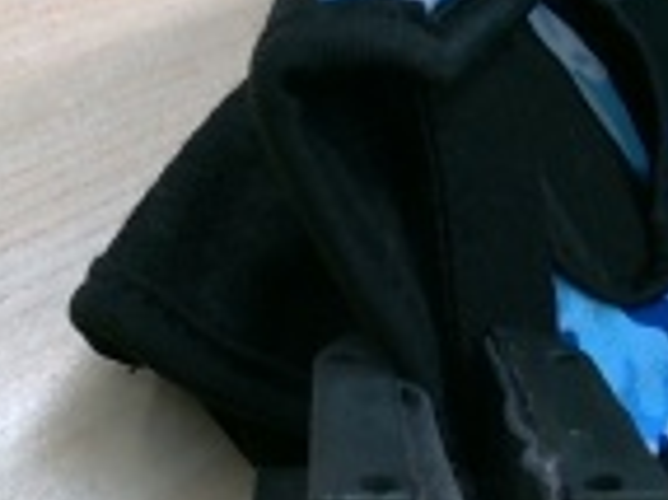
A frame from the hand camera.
the blue camouflage fabric glove located at (x=450, y=161) camera distance: 9.2 cm.
lens-to-spot at pixel (x=95, y=278) distance: 9.7 cm.
closest between the spot at pixel (x=25, y=488) and the spot at pixel (x=418, y=109): The spot at pixel (x=418, y=109).
